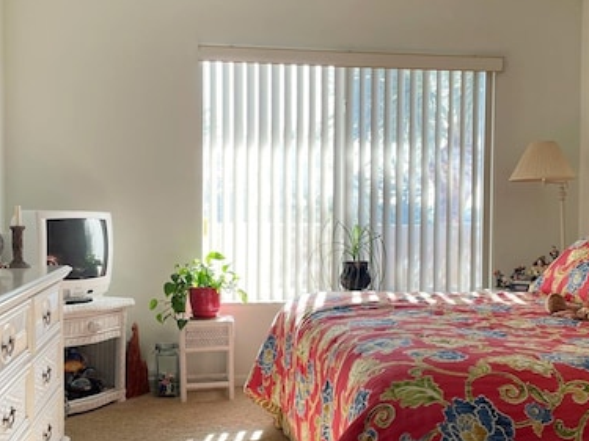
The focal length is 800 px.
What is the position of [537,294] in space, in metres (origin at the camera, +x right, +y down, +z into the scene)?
(1.16, 0.35, 3.73)

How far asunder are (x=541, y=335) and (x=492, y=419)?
830mm

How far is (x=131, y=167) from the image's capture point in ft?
15.9

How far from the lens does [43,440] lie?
2.92m

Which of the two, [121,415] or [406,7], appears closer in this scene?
[121,415]

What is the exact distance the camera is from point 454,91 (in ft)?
16.9

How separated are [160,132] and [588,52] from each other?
2789 millimetres

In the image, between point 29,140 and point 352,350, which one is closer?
point 352,350

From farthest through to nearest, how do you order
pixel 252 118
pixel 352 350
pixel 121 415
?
pixel 252 118 → pixel 121 415 → pixel 352 350

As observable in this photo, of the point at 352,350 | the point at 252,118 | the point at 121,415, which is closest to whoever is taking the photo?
the point at 352,350

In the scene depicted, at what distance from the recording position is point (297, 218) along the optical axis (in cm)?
501

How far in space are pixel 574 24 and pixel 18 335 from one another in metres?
4.20

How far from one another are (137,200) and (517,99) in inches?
98.9

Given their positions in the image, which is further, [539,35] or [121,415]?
[539,35]

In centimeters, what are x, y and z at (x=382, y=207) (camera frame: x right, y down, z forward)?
(56, -8, 507)

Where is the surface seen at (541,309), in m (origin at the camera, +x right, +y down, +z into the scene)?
(1.01, 0.37, 3.21)

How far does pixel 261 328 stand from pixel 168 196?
99 cm

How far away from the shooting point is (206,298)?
4.57 m

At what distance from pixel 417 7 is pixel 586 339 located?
3155 mm

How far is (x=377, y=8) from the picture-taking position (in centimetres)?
504

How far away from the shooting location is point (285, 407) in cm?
342

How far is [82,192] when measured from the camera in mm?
4785

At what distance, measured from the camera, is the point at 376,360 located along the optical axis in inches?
83.0
